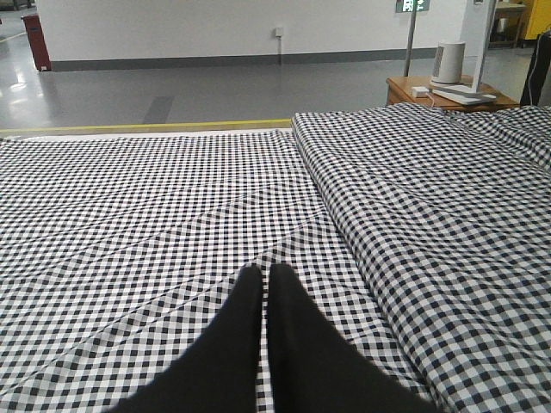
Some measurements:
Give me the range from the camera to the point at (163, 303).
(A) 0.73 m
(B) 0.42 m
(A) 0.73 m
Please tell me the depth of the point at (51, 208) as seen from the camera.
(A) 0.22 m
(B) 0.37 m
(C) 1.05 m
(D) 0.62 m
(C) 1.05 m
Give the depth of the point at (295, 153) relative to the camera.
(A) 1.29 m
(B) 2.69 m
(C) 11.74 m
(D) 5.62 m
(A) 1.29 m
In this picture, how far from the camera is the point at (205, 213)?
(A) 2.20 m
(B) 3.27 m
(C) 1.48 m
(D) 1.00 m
(D) 1.00 m
